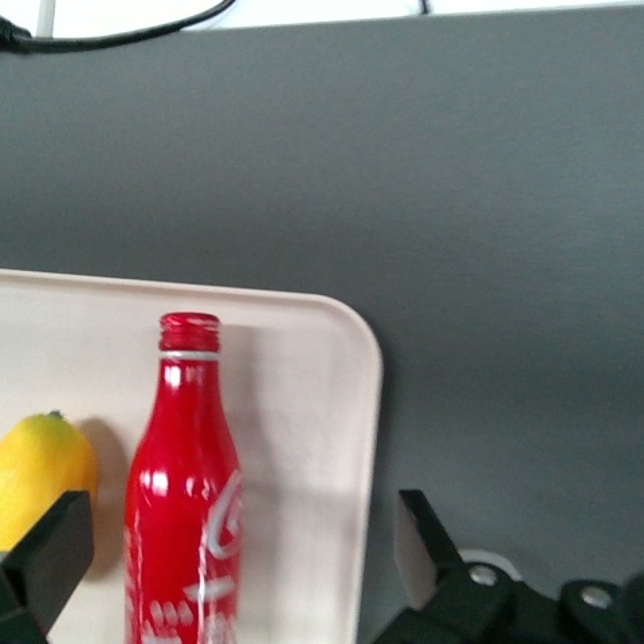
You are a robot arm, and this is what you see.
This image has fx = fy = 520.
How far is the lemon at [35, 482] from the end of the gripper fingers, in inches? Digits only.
5.3

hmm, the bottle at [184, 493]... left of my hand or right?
left

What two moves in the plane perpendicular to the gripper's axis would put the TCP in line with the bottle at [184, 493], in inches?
left: 1.1; down: 1.0

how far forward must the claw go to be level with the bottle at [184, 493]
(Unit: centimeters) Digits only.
6.0

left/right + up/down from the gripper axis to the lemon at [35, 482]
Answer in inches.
left: 4.0; down: 1.3

